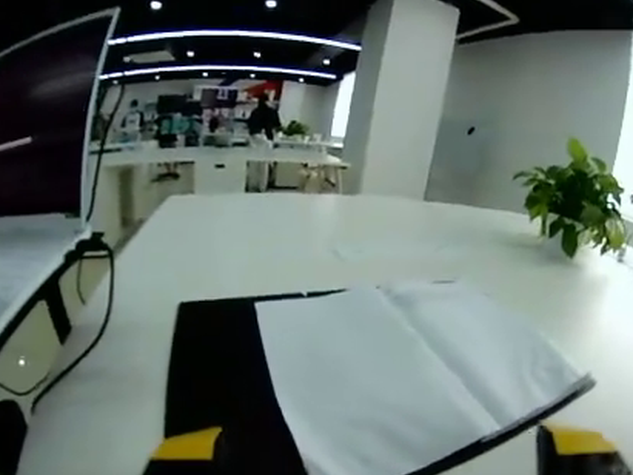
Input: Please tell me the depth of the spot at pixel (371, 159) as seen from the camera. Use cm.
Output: 292.8
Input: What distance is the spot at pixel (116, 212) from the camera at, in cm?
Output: 241.8
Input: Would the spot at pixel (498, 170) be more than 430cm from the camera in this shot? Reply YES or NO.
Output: NO
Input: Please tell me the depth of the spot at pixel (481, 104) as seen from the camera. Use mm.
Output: 3170
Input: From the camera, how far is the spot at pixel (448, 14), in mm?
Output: 2535
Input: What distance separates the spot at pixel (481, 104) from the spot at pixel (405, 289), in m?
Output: 3.578
